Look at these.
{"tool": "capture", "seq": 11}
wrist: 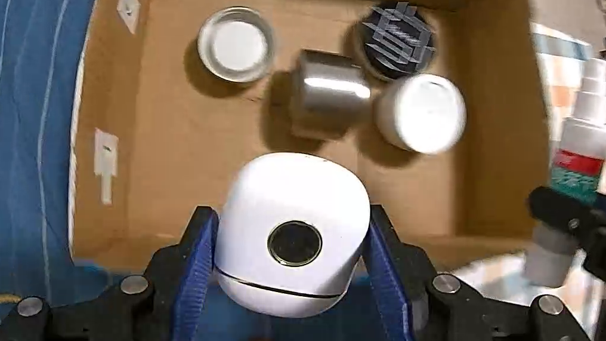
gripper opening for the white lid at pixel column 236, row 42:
6 cm
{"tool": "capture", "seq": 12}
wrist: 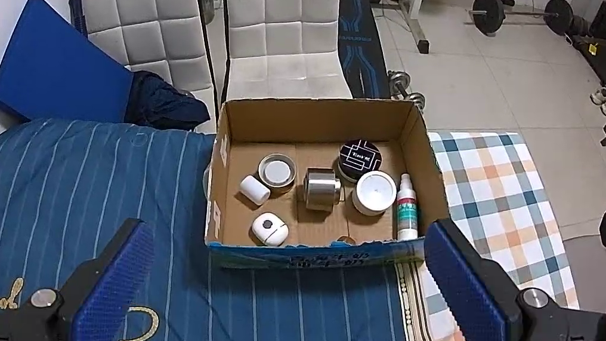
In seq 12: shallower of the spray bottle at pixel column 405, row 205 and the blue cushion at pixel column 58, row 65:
the spray bottle
